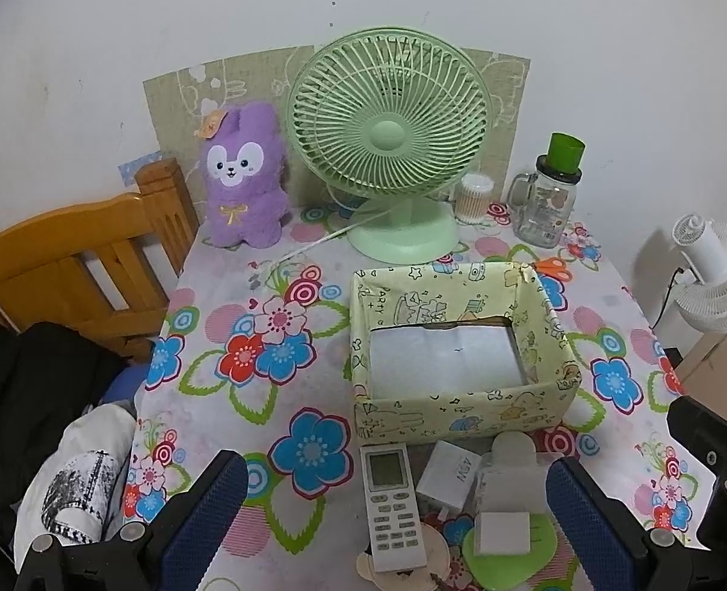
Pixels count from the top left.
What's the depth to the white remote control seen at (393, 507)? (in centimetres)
27.3
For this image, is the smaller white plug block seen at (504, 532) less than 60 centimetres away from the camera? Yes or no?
Yes
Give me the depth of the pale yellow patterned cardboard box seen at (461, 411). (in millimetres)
279
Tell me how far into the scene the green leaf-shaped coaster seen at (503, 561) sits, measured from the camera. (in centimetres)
24.4
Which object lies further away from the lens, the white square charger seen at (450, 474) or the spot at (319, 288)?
spot at (319, 288)
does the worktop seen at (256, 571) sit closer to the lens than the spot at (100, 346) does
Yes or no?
Yes
